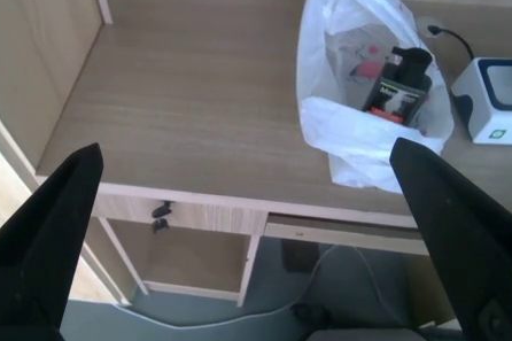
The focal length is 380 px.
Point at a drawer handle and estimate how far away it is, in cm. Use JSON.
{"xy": [162, 210], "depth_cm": 53.7}
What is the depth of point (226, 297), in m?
1.094
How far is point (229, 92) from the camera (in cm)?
59.6
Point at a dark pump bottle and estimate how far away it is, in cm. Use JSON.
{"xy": [397, 98], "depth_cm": 48.4}
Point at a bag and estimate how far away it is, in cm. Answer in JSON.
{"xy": [356, 17], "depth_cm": 57.9}
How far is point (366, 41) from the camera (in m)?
0.616
